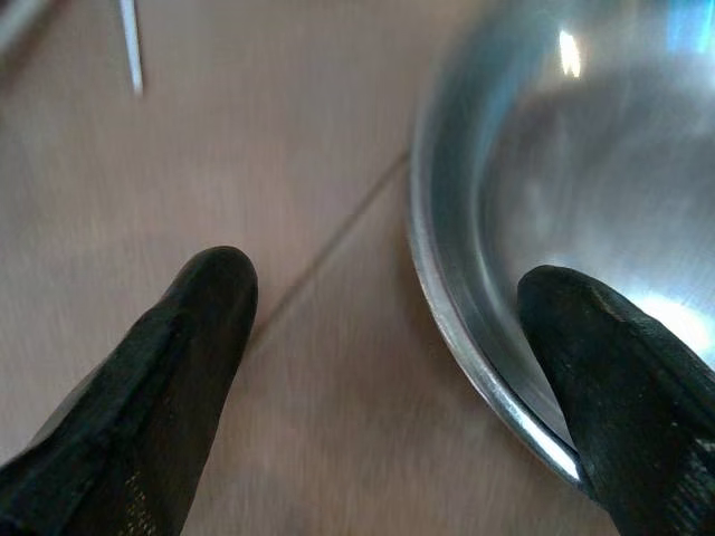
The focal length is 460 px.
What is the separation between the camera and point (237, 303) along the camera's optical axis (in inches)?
3.63

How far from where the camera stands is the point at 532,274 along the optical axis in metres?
0.096

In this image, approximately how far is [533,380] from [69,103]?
17.9 centimetres

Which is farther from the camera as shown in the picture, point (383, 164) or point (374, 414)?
point (383, 164)

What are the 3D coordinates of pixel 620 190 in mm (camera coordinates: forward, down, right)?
(129, -22, 75)

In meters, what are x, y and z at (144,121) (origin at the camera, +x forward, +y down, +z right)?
(0.159, -0.052, -0.078)

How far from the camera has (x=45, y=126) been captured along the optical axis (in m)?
0.154

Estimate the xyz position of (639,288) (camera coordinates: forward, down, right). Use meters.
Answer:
(0.118, 0.006, 0.074)

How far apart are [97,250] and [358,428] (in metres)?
0.090

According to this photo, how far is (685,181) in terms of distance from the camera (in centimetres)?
12.8

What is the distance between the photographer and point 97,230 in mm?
133

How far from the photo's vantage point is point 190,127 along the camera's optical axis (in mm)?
159

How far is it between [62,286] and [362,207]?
8.9cm

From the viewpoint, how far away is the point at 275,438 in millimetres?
106

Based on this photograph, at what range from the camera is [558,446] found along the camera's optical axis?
0.088m

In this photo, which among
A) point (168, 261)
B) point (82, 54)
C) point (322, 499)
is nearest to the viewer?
point (322, 499)

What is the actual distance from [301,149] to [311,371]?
0.263 ft

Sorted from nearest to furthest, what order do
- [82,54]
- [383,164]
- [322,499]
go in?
[322,499]
[383,164]
[82,54]

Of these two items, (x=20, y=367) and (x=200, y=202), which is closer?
(x=20, y=367)

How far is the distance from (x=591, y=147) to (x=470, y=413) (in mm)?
86

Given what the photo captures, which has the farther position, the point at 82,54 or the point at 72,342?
the point at 82,54

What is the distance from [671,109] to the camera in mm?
136

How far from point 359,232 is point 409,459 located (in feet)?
0.218
